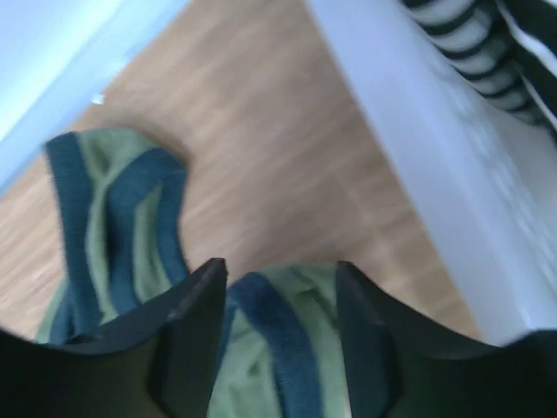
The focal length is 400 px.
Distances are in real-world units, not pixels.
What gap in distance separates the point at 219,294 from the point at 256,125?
0.315 feet

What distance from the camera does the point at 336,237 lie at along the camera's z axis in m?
0.190

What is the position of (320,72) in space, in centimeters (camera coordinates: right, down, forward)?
(1.9, -6.1, 18.2)

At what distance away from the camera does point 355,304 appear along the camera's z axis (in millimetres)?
104

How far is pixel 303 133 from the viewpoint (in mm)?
189

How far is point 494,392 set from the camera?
0.041 m

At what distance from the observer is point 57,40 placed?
0.206 meters

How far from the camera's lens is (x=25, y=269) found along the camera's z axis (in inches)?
10.55

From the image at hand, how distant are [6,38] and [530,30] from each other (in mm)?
210

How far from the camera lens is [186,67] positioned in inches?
8.07

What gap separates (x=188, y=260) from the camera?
8.69 inches

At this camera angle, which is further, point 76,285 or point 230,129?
point 76,285

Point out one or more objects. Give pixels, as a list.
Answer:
- trim band [284, 364]
- white bin [428, 108]

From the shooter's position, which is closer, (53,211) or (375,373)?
(375,373)

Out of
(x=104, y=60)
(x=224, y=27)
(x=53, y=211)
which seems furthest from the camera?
(x=53, y=211)

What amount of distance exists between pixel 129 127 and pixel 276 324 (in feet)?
0.442

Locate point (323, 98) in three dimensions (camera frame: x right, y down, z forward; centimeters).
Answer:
(2.1, -5.0, 18.3)

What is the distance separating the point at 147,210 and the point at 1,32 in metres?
0.102
